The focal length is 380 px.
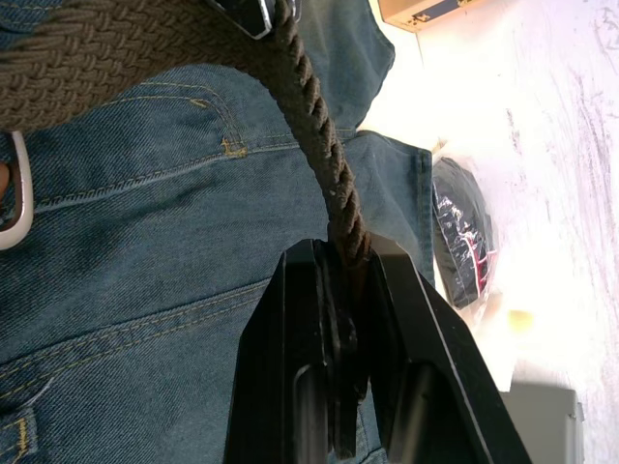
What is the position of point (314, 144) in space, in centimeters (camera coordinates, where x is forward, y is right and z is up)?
(7.3, 0.1, 1.6)

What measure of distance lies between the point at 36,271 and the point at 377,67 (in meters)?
0.36

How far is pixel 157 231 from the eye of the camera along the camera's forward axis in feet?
0.60

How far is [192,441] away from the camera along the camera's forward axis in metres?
0.19

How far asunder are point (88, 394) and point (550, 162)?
581 millimetres

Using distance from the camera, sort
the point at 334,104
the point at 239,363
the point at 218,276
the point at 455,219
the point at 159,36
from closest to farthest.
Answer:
the point at 239,363 → the point at 159,36 → the point at 218,276 → the point at 334,104 → the point at 455,219

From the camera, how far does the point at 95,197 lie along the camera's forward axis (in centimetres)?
16.1

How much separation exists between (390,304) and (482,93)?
1.861 ft

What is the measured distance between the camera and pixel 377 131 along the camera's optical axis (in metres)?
0.43

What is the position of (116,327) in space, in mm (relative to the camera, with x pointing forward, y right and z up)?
(165, -85, -44)

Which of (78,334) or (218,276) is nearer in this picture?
(78,334)

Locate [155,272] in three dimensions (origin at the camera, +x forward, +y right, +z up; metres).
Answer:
(0.182, -0.074, -0.022)

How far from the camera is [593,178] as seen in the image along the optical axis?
50.0 centimetres

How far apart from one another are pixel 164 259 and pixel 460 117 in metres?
0.51

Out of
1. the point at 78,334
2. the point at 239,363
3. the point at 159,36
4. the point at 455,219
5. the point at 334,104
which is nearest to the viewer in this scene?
the point at 239,363

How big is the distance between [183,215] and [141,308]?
5.0 centimetres

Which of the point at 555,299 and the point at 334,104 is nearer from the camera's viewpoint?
the point at 334,104

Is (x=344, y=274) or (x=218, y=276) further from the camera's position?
(x=218, y=276)

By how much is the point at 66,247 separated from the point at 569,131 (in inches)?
22.76

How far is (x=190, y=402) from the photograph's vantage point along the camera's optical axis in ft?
0.62

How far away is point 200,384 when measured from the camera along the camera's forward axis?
0.20 meters

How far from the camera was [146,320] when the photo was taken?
0.18 metres

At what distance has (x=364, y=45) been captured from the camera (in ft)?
1.25
